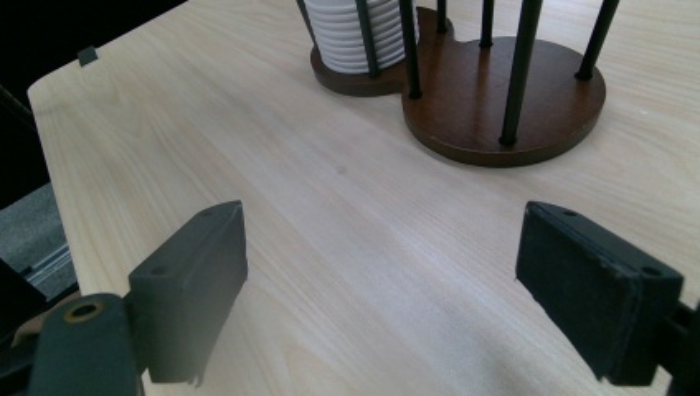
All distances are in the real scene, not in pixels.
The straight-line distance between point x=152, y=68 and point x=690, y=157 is 0.418 m.
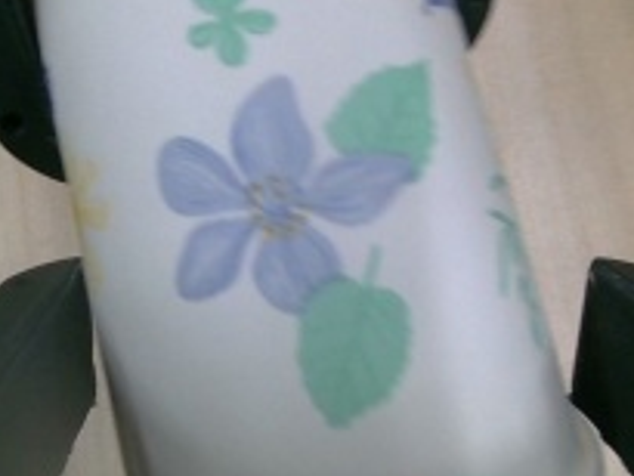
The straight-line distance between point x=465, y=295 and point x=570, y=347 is 0.099 m.
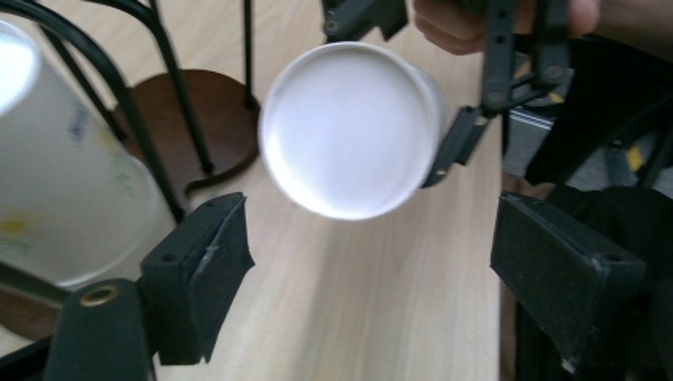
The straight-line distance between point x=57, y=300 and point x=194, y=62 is 0.229 m.
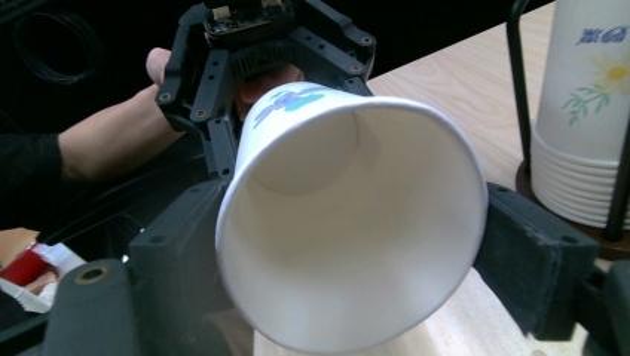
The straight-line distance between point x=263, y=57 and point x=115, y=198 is 0.302 m.
